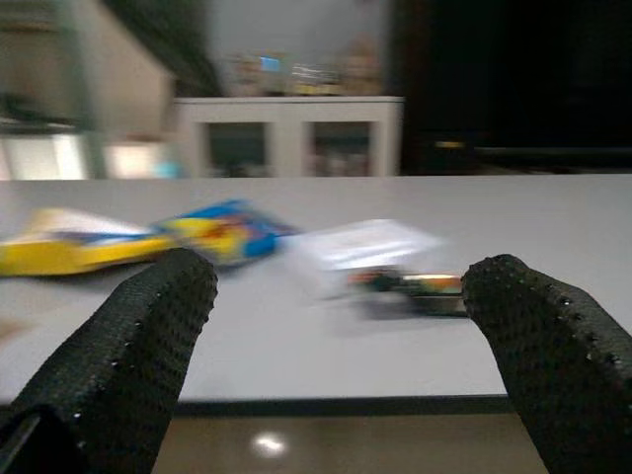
1. does the small dark wrapper at column 409, row 287 sit further than 20 cm away from the lens
(Y/N)
Y
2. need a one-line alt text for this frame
Blurry wrist-camera view of two black gripper fingers in front of a pale tabletop with a few colourful packets and a white item on it.
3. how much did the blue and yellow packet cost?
Can't tell the price from a photo
4. Determine the additional camera distance of the spot at pixel column 177, row 243 over the spot at pixel column 333, row 397.
Approximately 19.2 cm.
5. What's the distance between the small dark wrapper at column 409, row 287 and the spot at pixel column 333, row 397?
I get 12.8 cm.
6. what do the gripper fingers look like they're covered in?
Black textured rubber, by the look of it
